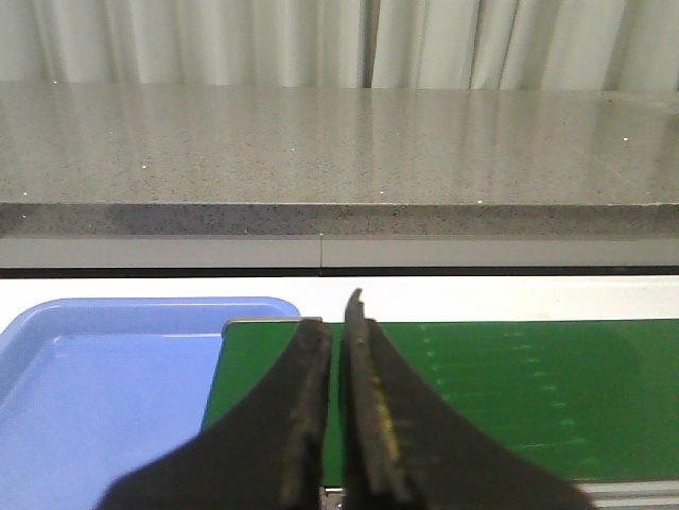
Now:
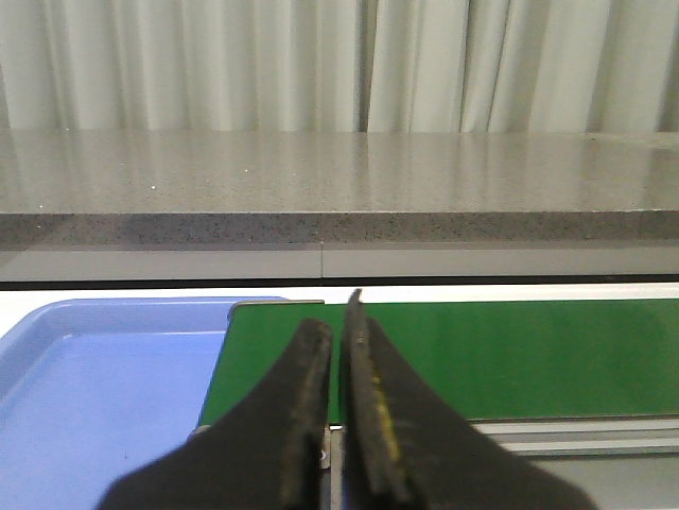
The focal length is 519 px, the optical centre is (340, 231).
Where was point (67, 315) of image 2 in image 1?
[57, 317]
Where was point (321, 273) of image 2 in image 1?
[321, 263]
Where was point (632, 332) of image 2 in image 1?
[644, 364]
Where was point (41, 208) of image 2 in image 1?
[25, 196]
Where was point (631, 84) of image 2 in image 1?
[655, 39]
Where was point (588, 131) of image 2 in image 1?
[605, 89]
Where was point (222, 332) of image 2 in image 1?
[219, 339]
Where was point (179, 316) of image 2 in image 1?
[173, 318]
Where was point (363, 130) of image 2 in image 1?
[367, 85]
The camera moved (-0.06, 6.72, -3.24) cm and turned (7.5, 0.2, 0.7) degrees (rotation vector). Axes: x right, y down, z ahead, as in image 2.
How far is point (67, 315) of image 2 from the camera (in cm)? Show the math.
Same point in image 1: (57, 317)
Lens distortion: small
With the camera's turn undone = (57, 317) rotated by (-7.5, -0.2, -0.7) degrees = (47, 393)
Shift in y = 393 − 315 = 78 px
Pixels from centre = 393 − 231 = 162 px
Depth = (focal length × move down − pixels from centre × move ahead) / shift = (519 × 6.72 − 162 × (-3.24)) / 78 = (3487.68 − (-524.88)) / 78 = 4012.56 / 78 = 51.4 cm
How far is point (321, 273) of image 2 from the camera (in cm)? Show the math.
Same point in image 1: (321, 263)
Lens distortion: small
With the camera's turn undone = (321, 263) rotated by (-7.5, -0.2, -0.7) degrees = (320, 332)
Shift in y = 332 − 273 = 59 px
Pixels from centre = 332 − 231 = 101 px
Depth = (focal length × move down − pixels from centre × move ahead) / shift = (519 × 6.72 − 101 × (-3.24)) / 59 = (3487.68 − (-327.24)) / 59 = 3814.92 / 59 = 64.7 cm
